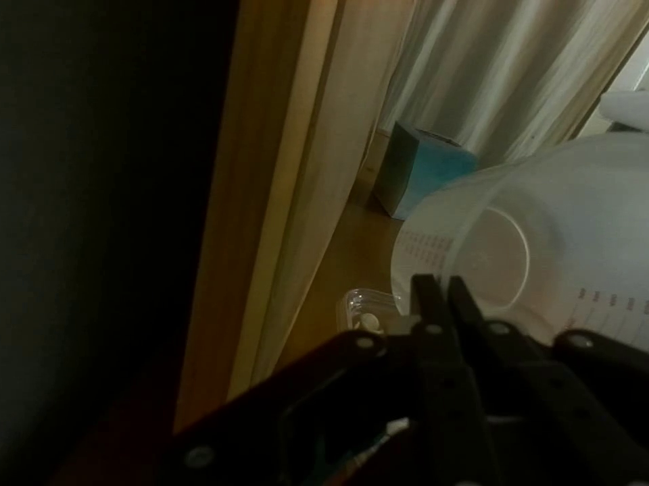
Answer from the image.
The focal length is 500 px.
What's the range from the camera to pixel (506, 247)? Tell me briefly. It's about 0.239 meters away.
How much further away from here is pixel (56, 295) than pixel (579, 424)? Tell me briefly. Something like 0.173 meters.
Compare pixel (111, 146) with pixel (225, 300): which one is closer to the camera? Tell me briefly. The closer one is pixel (225, 300).
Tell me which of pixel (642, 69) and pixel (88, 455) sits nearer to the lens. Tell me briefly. I'd say pixel (88, 455).
